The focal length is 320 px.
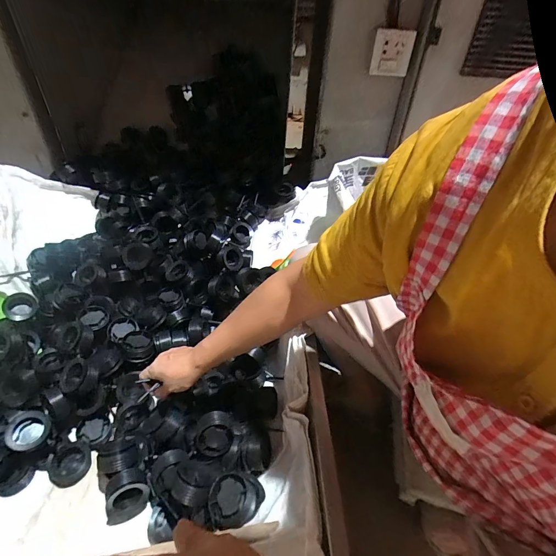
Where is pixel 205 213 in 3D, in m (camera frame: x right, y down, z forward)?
(-0.197, -0.175, 0.880)

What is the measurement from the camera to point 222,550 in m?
0.196

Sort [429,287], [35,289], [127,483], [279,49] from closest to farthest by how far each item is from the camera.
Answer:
1. [429,287]
2. [127,483]
3. [35,289]
4. [279,49]

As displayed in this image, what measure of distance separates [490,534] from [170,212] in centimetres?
81.5

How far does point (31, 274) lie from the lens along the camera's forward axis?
754 millimetres

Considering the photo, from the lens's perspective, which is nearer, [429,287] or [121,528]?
[429,287]

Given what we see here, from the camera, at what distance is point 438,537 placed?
0.461 meters

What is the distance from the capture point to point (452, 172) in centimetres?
21.9

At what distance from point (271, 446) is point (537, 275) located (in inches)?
19.12

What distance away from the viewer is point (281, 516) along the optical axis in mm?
457

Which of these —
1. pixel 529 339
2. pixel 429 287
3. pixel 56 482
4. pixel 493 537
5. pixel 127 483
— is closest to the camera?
pixel 529 339

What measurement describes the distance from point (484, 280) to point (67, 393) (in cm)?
64.7

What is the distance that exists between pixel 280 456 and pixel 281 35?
1139mm

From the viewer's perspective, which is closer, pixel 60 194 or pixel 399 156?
pixel 399 156

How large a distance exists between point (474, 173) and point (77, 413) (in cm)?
70.1

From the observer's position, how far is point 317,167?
0.953 meters

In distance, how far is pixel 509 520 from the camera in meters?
0.298

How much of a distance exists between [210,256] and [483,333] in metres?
0.624

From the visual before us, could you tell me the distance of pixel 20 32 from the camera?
0.785m

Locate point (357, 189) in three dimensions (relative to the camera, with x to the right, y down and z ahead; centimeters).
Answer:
(20.7, -23.0, 83.5)

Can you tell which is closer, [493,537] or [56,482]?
[493,537]

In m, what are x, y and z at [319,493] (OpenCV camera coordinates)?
(0.055, 0.283, 0.424)

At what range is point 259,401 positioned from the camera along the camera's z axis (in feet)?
2.021
